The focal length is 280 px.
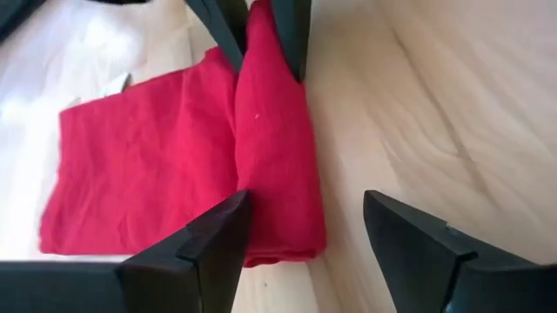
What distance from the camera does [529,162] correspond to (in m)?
0.101

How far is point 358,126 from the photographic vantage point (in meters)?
0.137

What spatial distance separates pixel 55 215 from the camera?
21.7cm

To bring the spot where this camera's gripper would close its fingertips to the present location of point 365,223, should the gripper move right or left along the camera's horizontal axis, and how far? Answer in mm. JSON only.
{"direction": "right", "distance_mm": 22}

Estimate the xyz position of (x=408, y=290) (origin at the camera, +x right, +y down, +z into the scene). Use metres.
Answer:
(0.035, 0.036, 0.077)

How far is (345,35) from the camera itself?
0.159 m

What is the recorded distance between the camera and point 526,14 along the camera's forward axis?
0.390 feet

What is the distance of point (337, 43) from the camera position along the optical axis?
0.526ft

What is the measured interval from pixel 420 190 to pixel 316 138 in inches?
2.16

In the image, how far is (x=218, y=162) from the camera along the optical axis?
15.8 centimetres

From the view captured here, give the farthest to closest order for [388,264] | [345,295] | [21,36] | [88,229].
[21,36], [88,229], [345,295], [388,264]

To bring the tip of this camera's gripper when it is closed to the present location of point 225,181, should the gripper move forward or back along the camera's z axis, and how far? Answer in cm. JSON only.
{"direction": "forward", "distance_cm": 4.2}

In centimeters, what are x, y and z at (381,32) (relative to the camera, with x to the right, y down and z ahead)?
(5.4, -6.8, 14.9)

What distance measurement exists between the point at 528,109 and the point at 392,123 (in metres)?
0.049

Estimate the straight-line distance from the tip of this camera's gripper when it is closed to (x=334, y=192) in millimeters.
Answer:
26

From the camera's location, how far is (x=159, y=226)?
0.552ft

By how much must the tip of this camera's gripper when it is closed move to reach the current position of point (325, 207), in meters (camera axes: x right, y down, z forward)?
(0.010, 0.003, 0.021)

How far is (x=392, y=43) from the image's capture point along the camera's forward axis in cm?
14.4

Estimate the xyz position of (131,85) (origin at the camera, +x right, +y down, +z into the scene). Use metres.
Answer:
(-0.122, -0.061, 0.229)

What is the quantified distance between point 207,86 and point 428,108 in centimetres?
12.9

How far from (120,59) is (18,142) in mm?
171

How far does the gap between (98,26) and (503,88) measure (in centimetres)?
39.7

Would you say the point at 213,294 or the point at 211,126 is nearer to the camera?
the point at 213,294

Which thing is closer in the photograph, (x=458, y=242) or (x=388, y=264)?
(x=458, y=242)

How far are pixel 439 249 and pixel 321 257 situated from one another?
66 mm

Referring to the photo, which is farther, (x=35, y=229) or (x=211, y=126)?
(x=35, y=229)

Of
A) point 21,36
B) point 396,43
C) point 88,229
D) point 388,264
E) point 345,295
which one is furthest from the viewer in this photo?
point 21,36
